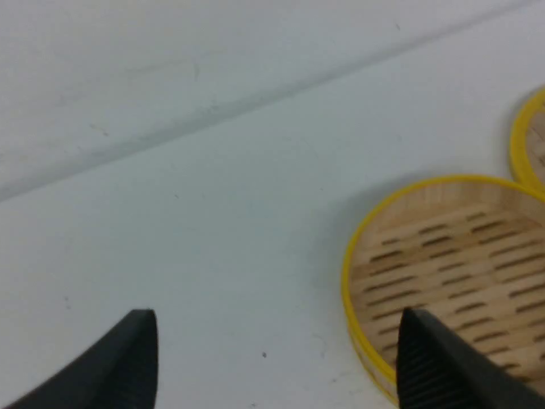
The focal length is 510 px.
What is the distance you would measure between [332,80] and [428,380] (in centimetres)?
65.5

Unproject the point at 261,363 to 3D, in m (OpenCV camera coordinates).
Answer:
(-0.011, 0.160, 0.512)

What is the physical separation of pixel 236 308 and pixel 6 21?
386 mm

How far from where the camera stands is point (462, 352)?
0.094m

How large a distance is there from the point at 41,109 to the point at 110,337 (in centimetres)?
60.1

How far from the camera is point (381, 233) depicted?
1.732 ft

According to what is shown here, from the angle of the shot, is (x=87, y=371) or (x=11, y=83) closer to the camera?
(x=87, y=371)

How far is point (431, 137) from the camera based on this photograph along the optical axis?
62.8cm

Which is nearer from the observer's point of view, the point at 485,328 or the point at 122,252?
the point at 485,328

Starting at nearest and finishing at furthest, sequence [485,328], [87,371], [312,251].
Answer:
1. [87,371]
2. [485,328]
3. [312,251]

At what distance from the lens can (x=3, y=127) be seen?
633mm

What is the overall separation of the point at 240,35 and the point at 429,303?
37.6 centimetres

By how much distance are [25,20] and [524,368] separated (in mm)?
581

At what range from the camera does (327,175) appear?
62.6 centimetres

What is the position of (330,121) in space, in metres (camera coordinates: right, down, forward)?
(0.076, -0.109, 0.673)

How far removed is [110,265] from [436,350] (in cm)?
57.0

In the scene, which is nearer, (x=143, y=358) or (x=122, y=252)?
(x=143, y=358)

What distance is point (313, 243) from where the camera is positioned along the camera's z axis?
1.890 feet

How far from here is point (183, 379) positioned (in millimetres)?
519

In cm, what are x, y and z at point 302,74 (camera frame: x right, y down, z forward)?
(4.0, -17.6, 69.9)

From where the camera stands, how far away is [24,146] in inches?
26.09

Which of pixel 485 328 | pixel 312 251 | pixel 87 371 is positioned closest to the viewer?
pixel 87 371

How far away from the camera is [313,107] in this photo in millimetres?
694
